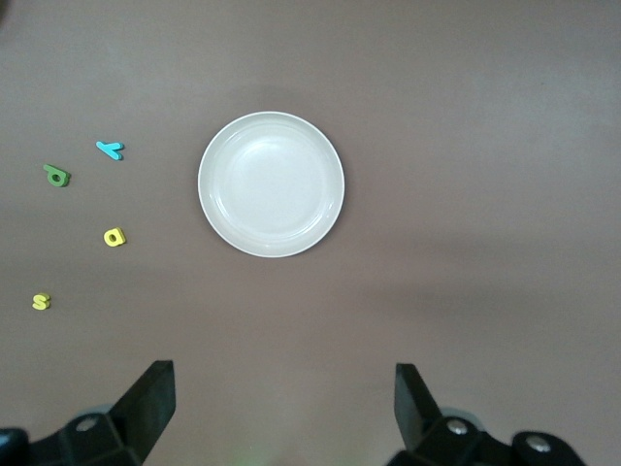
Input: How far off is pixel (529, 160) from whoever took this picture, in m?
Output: Around 0.525 m.
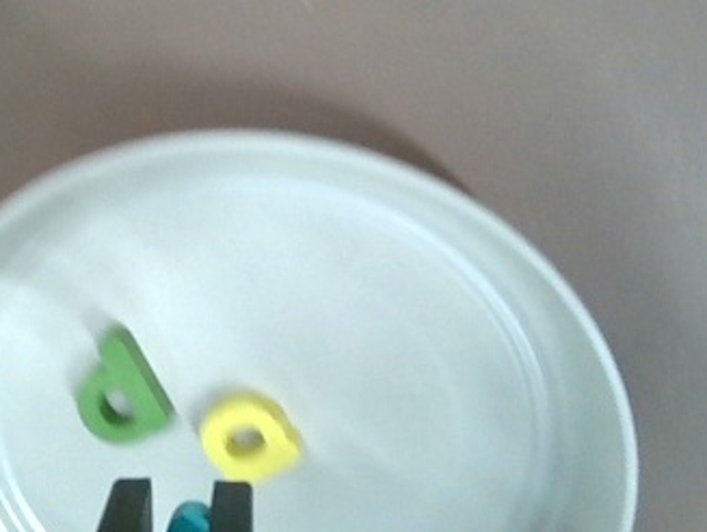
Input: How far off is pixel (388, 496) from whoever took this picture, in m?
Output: Around 0.250 m.
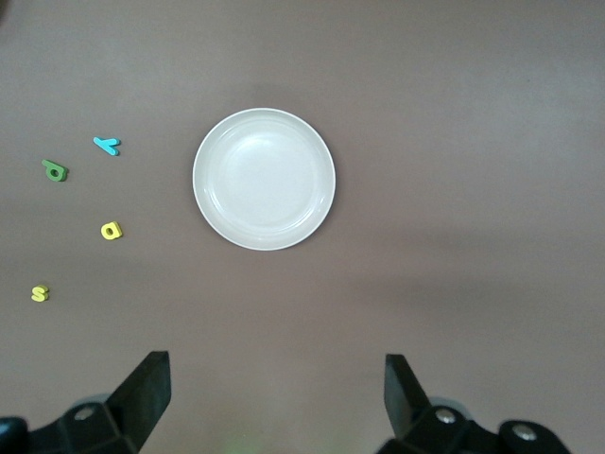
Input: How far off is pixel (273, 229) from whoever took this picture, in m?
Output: Around 0.543 m.
